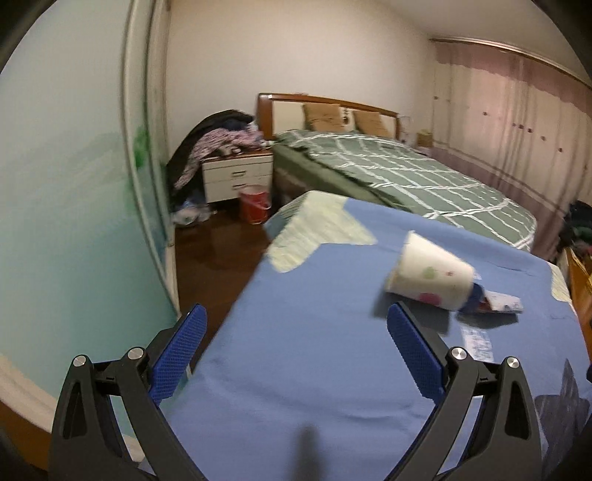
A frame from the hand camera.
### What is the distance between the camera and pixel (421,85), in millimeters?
Depth: 2392 mm.

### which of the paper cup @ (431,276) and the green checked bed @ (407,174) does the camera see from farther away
The green checked bed, by depth.

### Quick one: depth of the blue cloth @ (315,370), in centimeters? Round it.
16 cm or so.

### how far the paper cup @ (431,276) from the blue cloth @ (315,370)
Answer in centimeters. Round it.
They're about 14 cm apart.

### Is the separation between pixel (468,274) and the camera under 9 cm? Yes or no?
No.

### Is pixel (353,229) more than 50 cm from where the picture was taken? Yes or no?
No.

